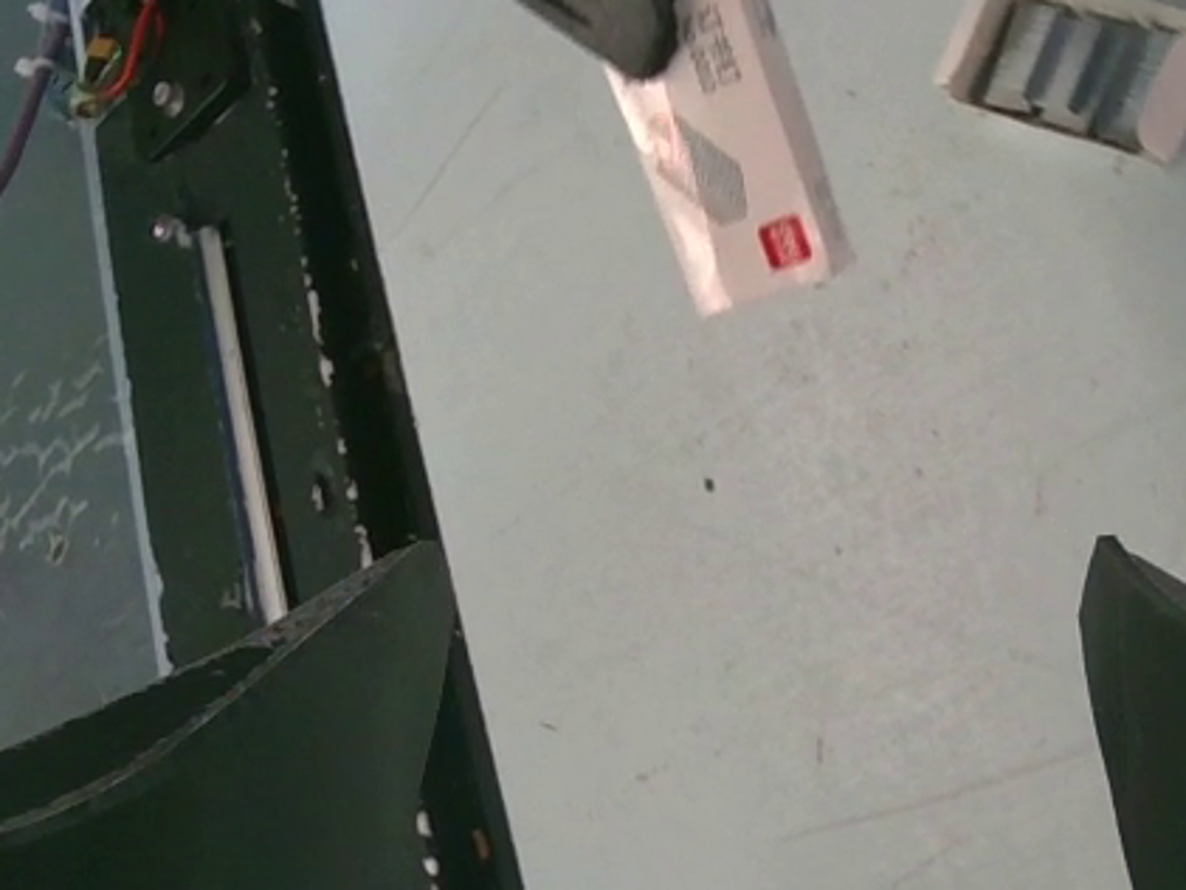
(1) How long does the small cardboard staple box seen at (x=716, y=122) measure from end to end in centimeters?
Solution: Looks like 5.2 centimetres.
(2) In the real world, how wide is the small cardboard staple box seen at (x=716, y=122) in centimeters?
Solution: Probably around 3.0 centimetres.
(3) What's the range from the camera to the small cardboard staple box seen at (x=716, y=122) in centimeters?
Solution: About 21.1 centimetres.
